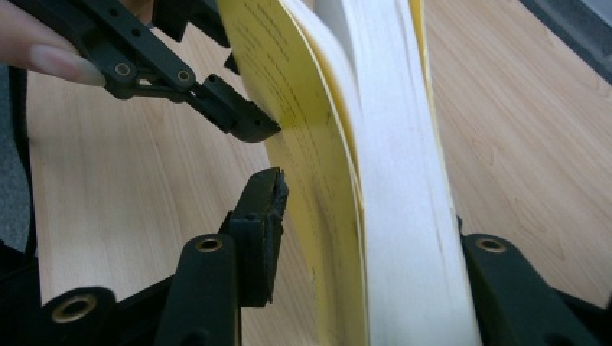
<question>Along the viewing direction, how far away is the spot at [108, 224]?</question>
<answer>The depth is 28 cm.</answer>
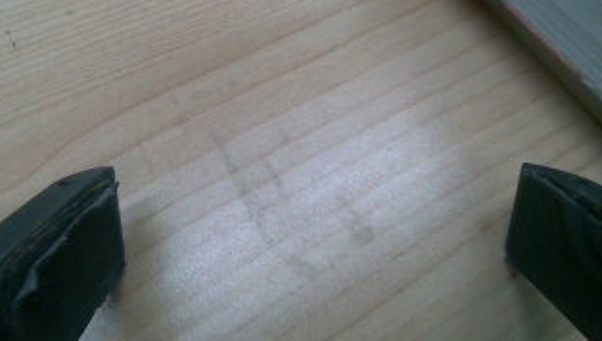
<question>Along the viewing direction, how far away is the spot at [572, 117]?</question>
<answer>The depth is 12 cm.</answer>
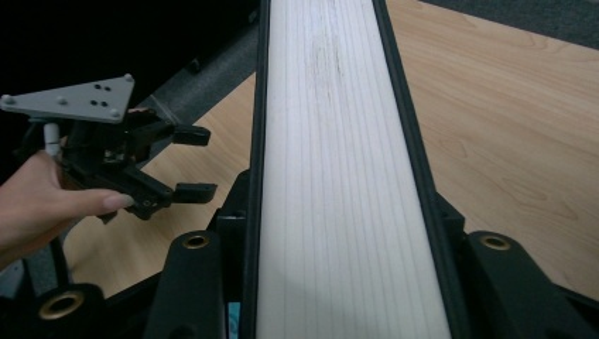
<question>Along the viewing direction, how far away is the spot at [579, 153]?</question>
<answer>The depth is 28 cm.</answer>
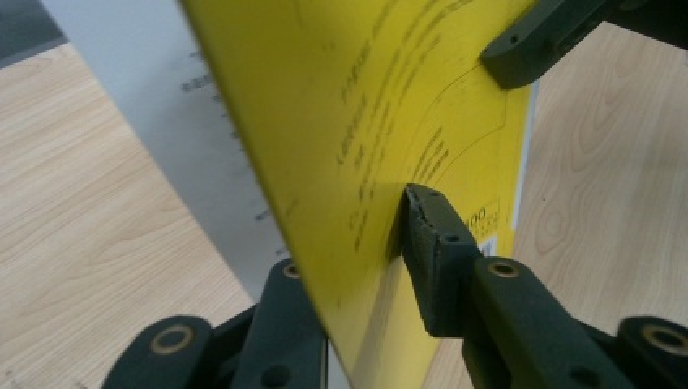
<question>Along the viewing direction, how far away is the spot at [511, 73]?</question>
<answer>The depth is 13 cm.</answer>
